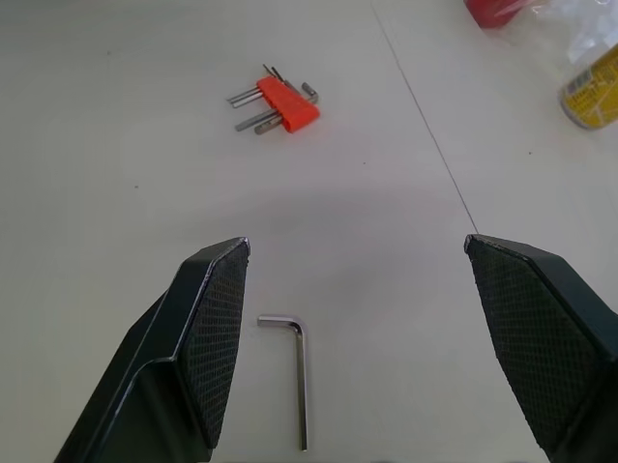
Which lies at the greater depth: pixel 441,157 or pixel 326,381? Pixel 441,157
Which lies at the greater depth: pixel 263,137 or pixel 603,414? Pixel 263,137
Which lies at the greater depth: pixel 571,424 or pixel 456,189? Pixel 456,189
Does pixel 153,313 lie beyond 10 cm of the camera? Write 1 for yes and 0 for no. 0
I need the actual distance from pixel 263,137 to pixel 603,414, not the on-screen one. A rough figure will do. 23 cm
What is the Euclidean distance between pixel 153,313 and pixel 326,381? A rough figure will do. 15 cm
